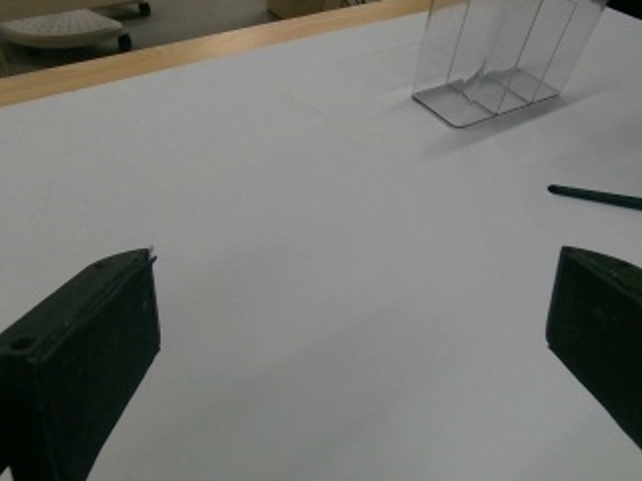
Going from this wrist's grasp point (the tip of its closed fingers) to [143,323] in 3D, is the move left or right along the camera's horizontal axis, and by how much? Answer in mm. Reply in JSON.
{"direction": "left", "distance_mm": 42}

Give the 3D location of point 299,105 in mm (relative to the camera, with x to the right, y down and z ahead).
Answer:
(-17, -109, 351)

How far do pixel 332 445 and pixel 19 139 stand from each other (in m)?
0.300

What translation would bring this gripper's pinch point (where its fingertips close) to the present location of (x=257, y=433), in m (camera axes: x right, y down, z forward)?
(-0.032, 0.072, 0.064)

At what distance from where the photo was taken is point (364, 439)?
0.587ft

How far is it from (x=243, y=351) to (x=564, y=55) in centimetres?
33.3

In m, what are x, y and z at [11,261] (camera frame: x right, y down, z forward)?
(-0.169, 0.011, 0.230)

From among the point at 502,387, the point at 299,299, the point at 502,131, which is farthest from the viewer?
the point at 502,131

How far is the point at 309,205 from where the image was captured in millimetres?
273

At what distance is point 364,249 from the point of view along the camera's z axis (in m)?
0.251

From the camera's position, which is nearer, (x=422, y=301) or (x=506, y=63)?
(x=422, y=301)

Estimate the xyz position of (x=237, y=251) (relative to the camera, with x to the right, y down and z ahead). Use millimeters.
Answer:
(-47, 6, 244)

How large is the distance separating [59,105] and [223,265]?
219 millimetres

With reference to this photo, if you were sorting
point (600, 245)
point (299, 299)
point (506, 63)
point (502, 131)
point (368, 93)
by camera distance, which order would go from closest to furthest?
point (299, 299), point (600, 245), point (506, 63), point (502, 131), point (368, 93)

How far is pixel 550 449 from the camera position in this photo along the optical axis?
18.1 centimetres

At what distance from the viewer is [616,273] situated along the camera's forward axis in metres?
0.083

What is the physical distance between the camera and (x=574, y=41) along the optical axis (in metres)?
0.339

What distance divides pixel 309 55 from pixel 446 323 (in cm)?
30.2

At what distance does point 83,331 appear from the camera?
67mm

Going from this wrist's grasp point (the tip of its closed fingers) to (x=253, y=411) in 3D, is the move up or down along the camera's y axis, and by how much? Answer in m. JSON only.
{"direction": "down", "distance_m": 0.065}

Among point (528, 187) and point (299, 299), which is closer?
point (299, 299)

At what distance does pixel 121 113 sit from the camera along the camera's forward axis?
0.331 meters

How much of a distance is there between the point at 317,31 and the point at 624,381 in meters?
0.494

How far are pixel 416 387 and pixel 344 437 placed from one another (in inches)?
1.58

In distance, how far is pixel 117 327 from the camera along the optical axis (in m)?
0.077

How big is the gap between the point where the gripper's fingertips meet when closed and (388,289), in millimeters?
123
